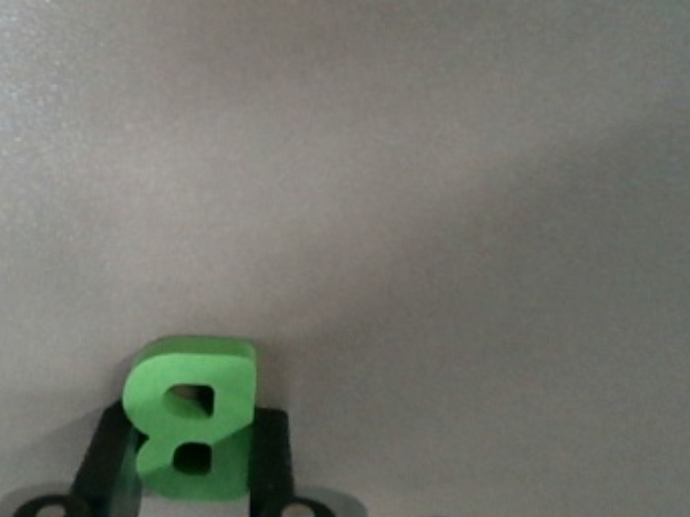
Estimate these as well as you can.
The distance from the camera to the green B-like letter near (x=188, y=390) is 0.16 metres.
